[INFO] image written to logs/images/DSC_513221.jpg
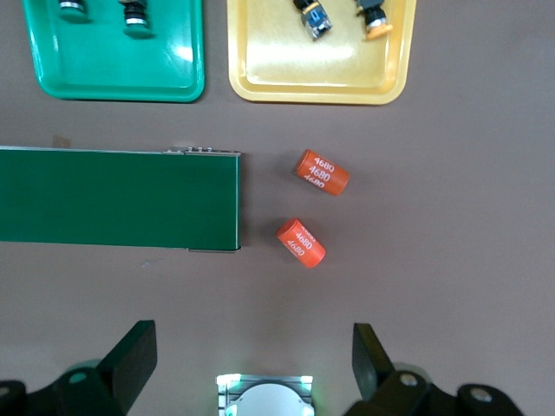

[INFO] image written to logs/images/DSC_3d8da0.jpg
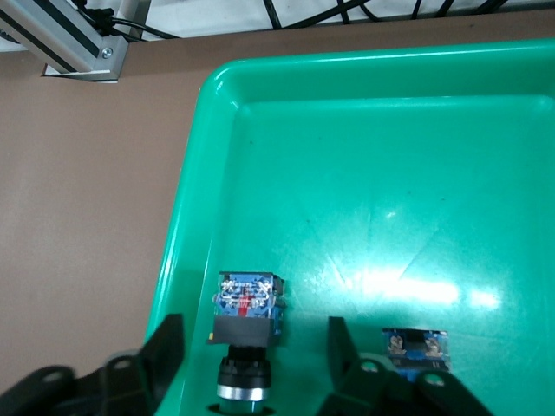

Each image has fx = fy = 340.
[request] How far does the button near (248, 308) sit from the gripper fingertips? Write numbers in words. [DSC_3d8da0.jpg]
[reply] Two centimetres.
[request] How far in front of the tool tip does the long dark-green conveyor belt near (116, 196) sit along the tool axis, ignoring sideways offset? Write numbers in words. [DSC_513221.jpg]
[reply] Thirty-six centimetres.
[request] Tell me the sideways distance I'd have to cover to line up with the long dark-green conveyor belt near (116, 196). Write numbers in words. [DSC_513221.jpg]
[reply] Twenty-four centimetres left.
